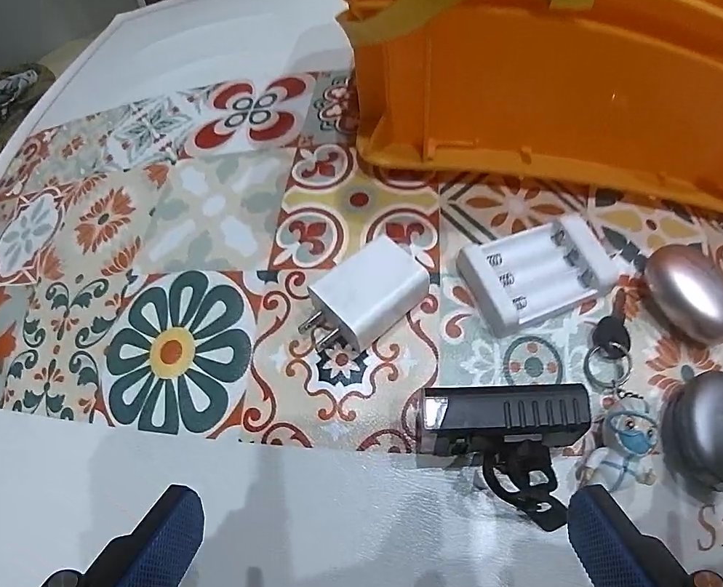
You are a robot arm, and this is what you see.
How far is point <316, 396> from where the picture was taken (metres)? 0.204 metres
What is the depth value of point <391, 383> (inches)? 8.0 inches
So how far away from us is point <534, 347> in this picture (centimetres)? 20.6 centimetres
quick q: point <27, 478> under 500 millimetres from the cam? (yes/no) yes
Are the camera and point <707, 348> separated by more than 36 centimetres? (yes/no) no
